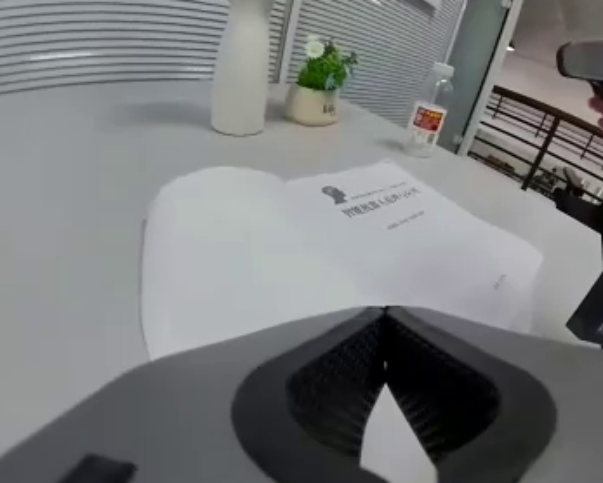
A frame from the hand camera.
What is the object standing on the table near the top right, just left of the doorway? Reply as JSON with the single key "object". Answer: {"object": "plastic bottle"}
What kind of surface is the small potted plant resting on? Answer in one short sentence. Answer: It is resting on a plain, light-coloured tabletop.
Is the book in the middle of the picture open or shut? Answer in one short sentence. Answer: The book is lying open.
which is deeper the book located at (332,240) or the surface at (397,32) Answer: The surface at (397,32)
